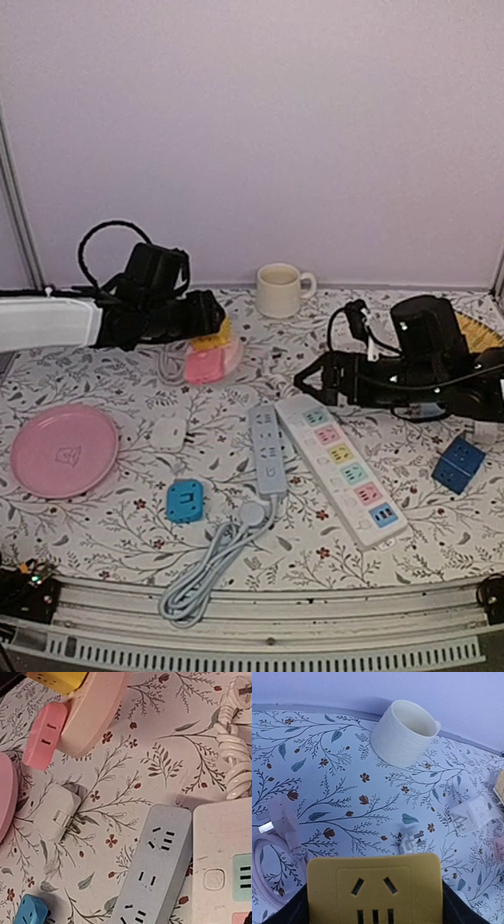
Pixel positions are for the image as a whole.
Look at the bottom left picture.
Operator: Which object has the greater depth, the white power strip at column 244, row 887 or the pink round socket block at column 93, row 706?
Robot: The pink round socket block is the farther one.
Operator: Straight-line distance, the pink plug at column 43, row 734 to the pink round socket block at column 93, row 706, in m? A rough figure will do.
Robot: My estimate is 0.04 meters.
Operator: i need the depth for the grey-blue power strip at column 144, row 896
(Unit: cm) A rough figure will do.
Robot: The grey-blue power strip at column 144, row 896 sits about 23 centimeters away.
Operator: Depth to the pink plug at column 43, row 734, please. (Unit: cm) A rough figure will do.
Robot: The camera is 22 centimeters from the pink plug at column 43, row 734.
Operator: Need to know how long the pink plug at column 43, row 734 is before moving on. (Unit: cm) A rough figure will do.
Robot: close to 6 centimeters
